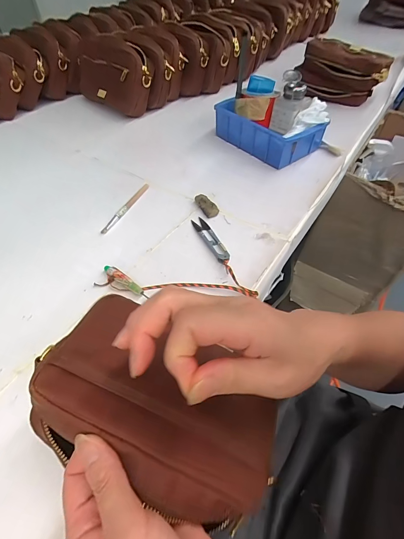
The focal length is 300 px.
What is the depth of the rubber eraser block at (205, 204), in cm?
48.9
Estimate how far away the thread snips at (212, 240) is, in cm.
44.2
